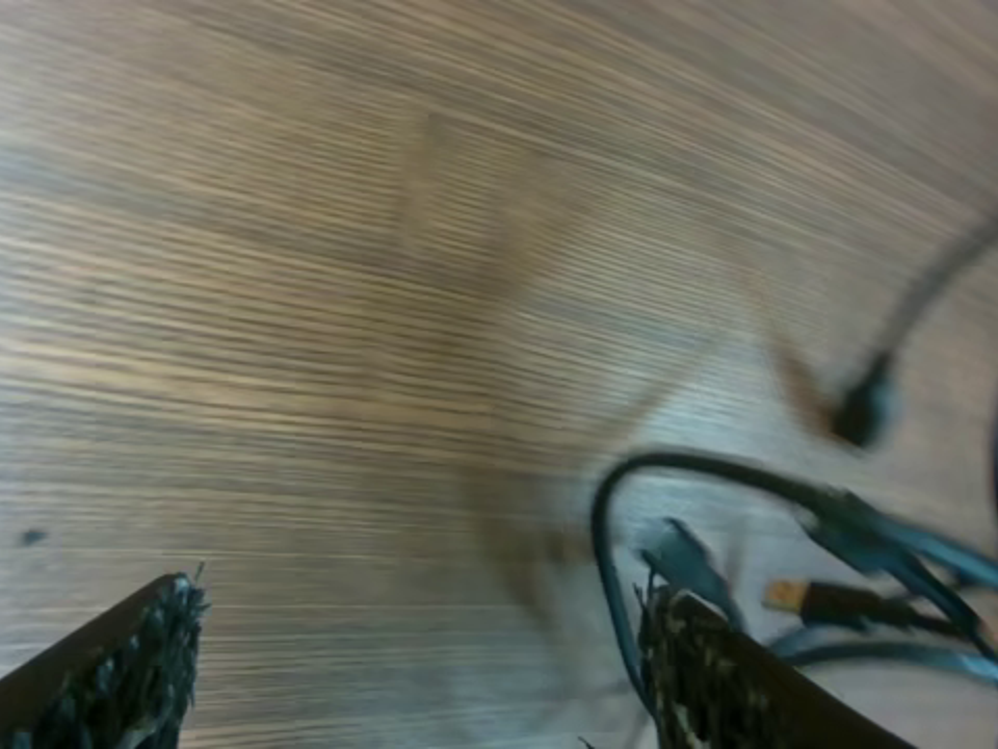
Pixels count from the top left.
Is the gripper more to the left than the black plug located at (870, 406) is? Yep
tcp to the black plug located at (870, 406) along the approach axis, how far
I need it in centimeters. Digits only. 19.3
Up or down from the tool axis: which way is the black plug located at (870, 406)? down
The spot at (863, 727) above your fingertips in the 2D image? Nope
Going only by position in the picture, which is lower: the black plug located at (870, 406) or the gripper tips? The gripper tips
